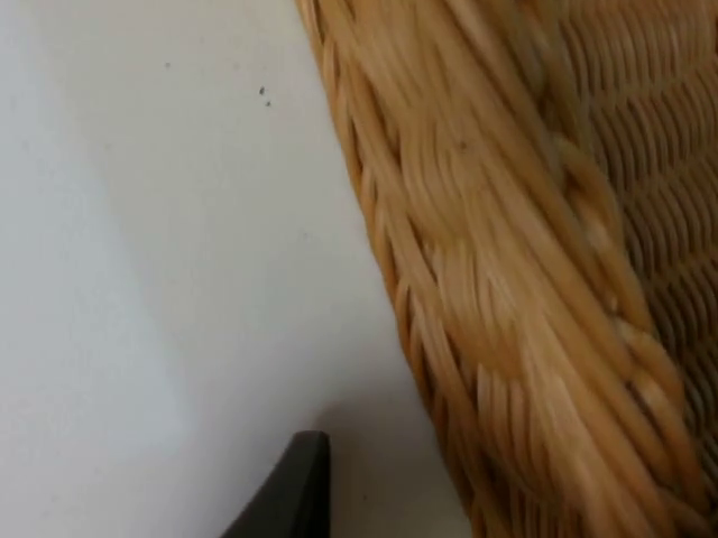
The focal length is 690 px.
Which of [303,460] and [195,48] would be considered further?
[195,48]

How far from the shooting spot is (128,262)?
0.407 ft

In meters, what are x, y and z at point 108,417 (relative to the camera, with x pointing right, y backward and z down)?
(-0.044, -0.119, 0.023)

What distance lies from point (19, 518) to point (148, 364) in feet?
0.10

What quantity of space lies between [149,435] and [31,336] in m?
0.03

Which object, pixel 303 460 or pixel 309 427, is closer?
pixel 303 460

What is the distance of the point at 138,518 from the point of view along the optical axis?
0.390ft

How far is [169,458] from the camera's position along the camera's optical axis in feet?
0.40

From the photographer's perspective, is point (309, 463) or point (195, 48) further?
point (195, 48)

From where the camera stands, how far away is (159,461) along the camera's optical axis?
122 mm

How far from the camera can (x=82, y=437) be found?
116 mm

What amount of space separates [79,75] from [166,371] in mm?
55

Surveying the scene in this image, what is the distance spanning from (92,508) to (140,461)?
0.01 m

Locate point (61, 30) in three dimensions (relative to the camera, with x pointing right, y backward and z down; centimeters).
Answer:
(-5.4, -12.3, -4.5)

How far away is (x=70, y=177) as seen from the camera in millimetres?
121

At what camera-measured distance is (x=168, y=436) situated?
0.405 ft

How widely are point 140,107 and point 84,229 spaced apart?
1.01 inches

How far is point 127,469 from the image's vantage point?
0.12 m

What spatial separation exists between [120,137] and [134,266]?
0.02m

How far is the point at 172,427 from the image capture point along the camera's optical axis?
0.12m

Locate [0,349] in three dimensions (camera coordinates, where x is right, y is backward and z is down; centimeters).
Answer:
(-6.0, -11.5, 1.1)
